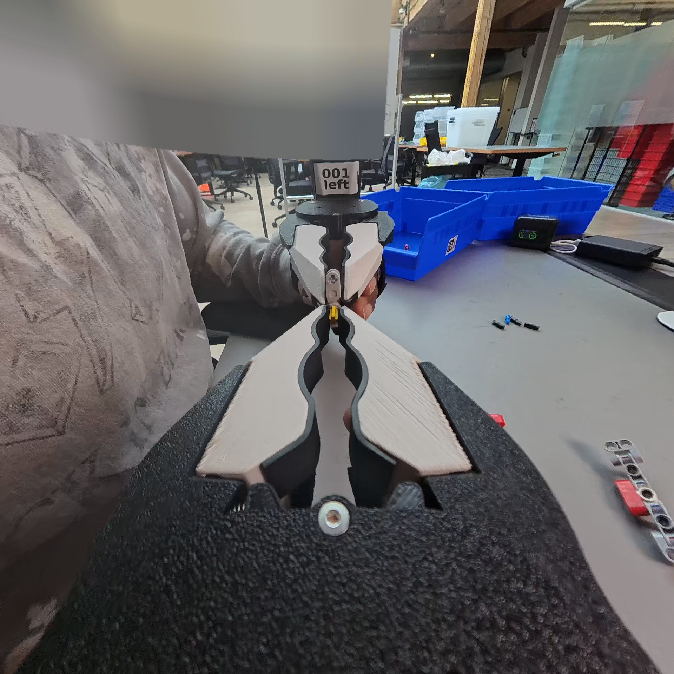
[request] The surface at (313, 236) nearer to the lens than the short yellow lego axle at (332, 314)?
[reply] no
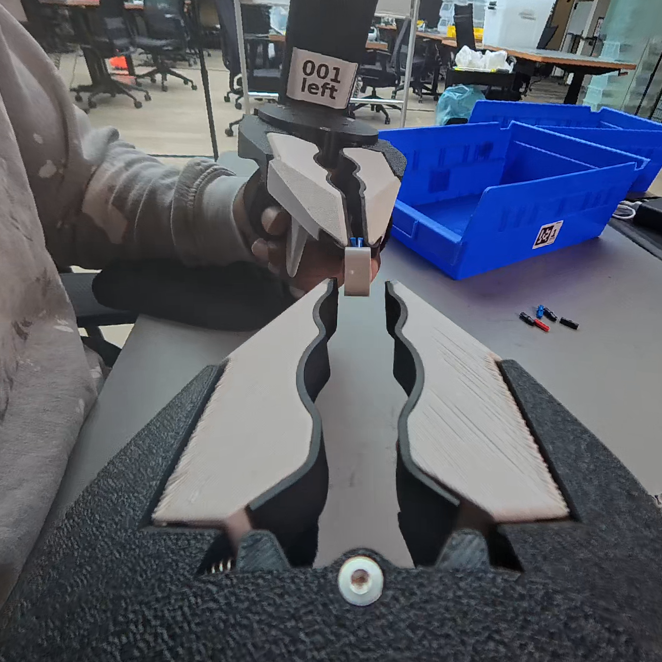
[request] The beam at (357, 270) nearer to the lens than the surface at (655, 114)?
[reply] yes
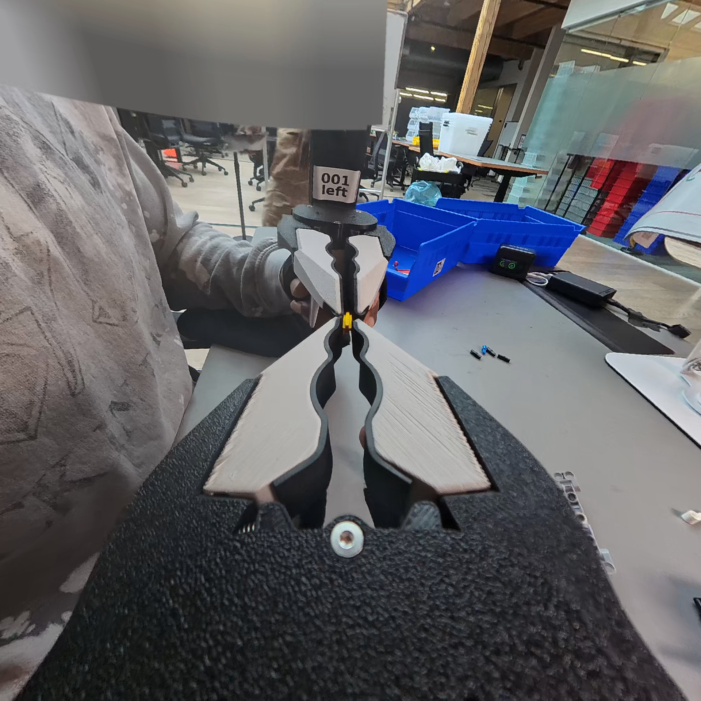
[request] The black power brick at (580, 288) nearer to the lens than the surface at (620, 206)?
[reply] yes
